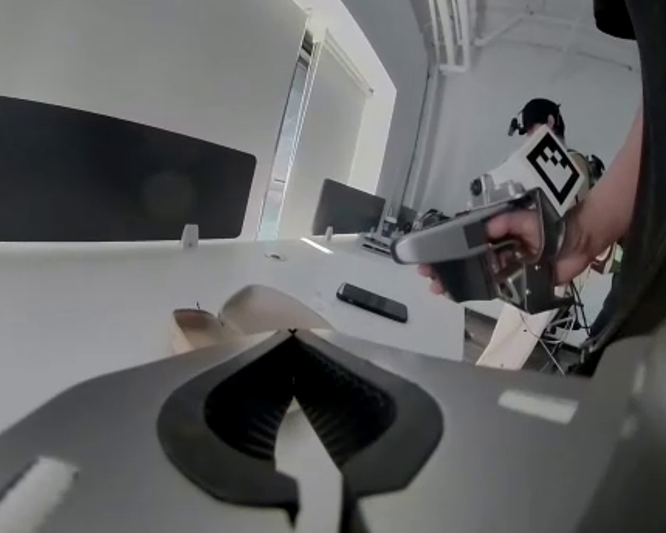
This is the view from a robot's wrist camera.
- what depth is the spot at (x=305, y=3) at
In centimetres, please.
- The depth is 62.2 cm.
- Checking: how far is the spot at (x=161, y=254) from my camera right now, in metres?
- That's 0.393 m.
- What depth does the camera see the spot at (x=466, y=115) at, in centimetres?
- Somewhere near 243.2 cm.
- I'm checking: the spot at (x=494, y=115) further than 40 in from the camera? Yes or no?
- Yes.
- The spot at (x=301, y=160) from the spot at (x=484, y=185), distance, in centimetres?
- It's about 99.8 cm.
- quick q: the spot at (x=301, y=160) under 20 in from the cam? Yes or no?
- No.
